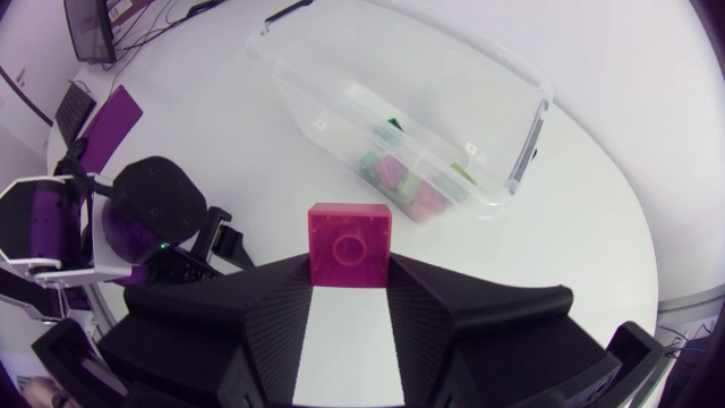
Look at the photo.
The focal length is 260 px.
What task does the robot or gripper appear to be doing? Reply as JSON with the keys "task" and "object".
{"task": "moving a held block, possibly to or from a clear container", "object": "pinkish-red block"}

What is the depth value of the spot at pixel <240, 213> (mm)? Roughly is fine. Write numbers in words.
three hundred thirty-two millimetres

Could you estimate how far the pink brick at <350, 236> is from the camera (mm)? Roughly is fine. Write numbers in words.
ninety-two millimetres

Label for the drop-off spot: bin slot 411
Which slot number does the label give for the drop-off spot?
Slot 411

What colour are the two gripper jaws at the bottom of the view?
Black

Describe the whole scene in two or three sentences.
A black gripper holds a pinkish-red block above a white table. Beyond it is a clear plastic container with some colourful blocks inside. On the left are some black and white mechanical equipment, a keyboard and a screen.

